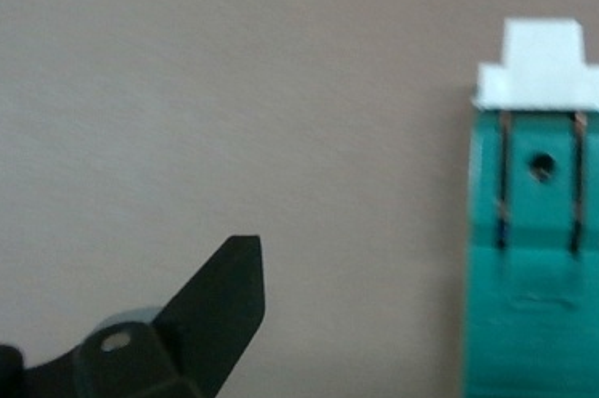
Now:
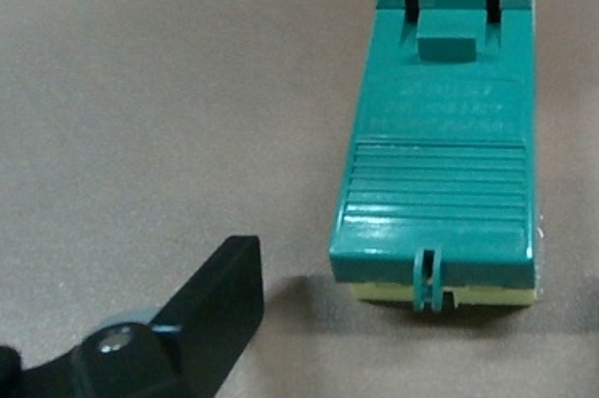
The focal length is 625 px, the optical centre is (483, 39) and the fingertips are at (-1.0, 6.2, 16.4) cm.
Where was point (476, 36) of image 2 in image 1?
[559, 276]
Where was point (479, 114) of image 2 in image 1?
[565, 369]
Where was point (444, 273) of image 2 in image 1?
out of view
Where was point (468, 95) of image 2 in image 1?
[555, 348]
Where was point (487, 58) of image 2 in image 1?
[569, 307]
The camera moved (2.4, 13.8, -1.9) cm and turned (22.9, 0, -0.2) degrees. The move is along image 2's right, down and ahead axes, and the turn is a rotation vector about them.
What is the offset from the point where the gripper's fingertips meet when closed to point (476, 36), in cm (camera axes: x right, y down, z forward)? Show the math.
Match in image 1: (559, 276)
Lens distortion: small
Corrected for the turn = (559, 276) rotated by (-22.9, 0, 0.2) degrees = (580, 636)
Disparity in y = 636 - 36 = 600 px
Pixels from centre = 636 - 39 = 597 px
Depth = (focal length · move down - pixels from centre · move ahead) / disparity = (625 · 13.8 - 597 · (-1.9)) / 600 = (8625 - (-1134.3)) / 600 = 9759.3 / 600 = 16.3 cm
Right of the camera = (x - centre x) · depth / focal length = (476 - 483) · 16.3 / 625 = -0.2 cm
Down from the camera = (y - centre y) · depth / focal length = (36 - 39) · 16.3 / 625 = -0.1 cm
From the fingertips = (right, down, depth) - fingertips = (-0.2, -0.1, 16.3) - (-1.0, 6.2, 16.4) = (0.8, -6.3, -0.1) cm
Would closing now pinch that exact spot? no
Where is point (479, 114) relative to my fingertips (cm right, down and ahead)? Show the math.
Match in image 1: (565, 369)
Lens distortion: small
Corrected for the turn = (565, 369) rotated by (-22.9, 0, 0.2) degrees = (595, 804)
Disparity in y = 804 - 114 = 690 px
Pixels from centre = 804 - 39 = 765 px
Depth = (focal length · move down - pixels from centre · move ahead) / disparity = (625 · 13.8 - 765 · (-1.9)) / 690 = (8625 - (-1453.5)) / 690 = 10078.5 / 690 = 14.6 cm
Right of the camera = (x - centre x) · depth / focal length = (479 - 483) · 14.6 / 625 = -0.1 cm
Down from the camera = (y - centre y) · depth / focal length = (114 - 39) · 14.6 / 625 = 1.8 cm
From the fingertips = (right, down, depth) - fingertips = (-0.1, 1.8, 14.6) - (-1.0, 6.2, 16.4) = (0.9, -4.4, -1.8) cm
Would closing now pinch that exact spot? no
